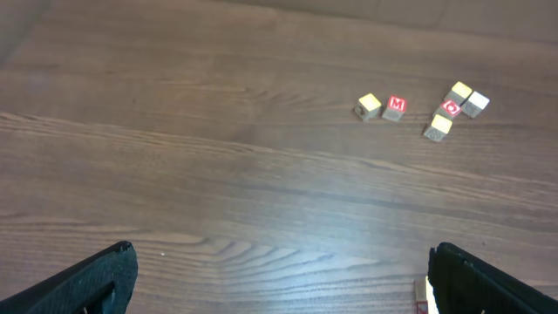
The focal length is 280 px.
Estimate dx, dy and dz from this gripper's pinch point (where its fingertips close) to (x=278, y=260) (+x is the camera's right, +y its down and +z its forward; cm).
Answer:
(-0.1, 10.9, 29.9)

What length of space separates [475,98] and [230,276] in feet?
1.703

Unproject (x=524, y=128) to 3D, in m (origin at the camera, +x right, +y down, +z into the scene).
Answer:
(0.459, -0.054, 0.526)

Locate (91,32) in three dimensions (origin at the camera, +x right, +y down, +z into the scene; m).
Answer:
(-0.390, -0.259, 0.581)

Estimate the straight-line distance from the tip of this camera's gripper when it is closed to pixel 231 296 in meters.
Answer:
0.319

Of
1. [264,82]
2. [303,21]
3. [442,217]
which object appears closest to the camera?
[442,217]

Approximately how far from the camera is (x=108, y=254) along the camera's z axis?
80 millimetres

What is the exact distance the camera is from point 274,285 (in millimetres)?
379

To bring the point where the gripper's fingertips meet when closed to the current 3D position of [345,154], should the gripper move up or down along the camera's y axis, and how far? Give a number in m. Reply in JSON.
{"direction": "up", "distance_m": 0.038}

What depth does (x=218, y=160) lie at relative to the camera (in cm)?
46.0

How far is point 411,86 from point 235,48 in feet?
1.187

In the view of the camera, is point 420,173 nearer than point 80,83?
Yes

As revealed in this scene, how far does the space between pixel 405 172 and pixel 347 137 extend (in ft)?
0.368

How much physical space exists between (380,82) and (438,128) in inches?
5.77

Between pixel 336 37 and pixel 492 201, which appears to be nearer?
pixel 492 201

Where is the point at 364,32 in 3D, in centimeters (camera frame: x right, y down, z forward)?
(18.9, -27.8, 62.8)

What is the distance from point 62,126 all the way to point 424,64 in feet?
2.279

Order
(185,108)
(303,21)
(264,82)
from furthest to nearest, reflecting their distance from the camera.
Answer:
(303,21) → (264,82) → (185,108)

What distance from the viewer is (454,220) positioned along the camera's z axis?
1.429ft

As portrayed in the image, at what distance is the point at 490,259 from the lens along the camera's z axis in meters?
0.411

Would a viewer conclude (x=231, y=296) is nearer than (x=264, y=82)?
Yes

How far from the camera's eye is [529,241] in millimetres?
426

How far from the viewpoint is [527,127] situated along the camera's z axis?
527mm

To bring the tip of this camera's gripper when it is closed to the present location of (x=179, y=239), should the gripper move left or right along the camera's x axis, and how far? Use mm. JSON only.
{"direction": "left", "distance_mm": 142}

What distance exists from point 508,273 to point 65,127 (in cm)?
72.6

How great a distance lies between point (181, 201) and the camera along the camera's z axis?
42.6cm

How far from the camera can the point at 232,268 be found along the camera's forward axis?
386mm
